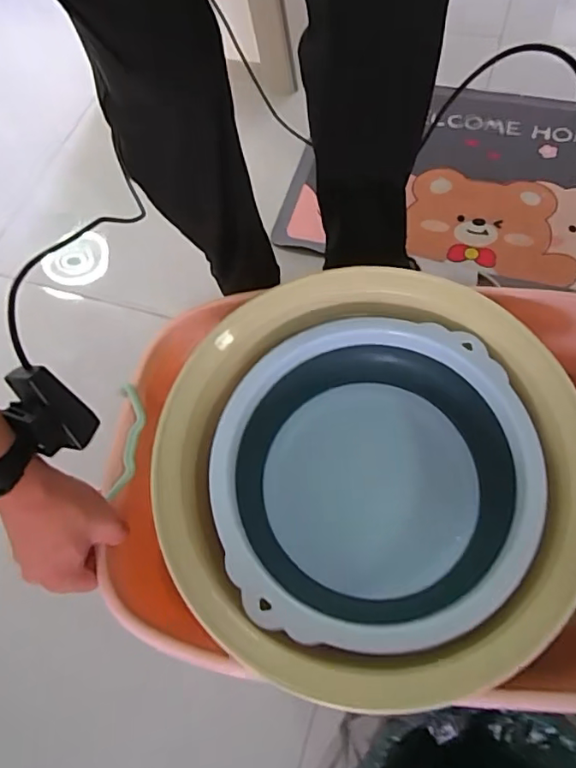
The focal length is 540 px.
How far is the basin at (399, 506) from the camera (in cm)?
53.8
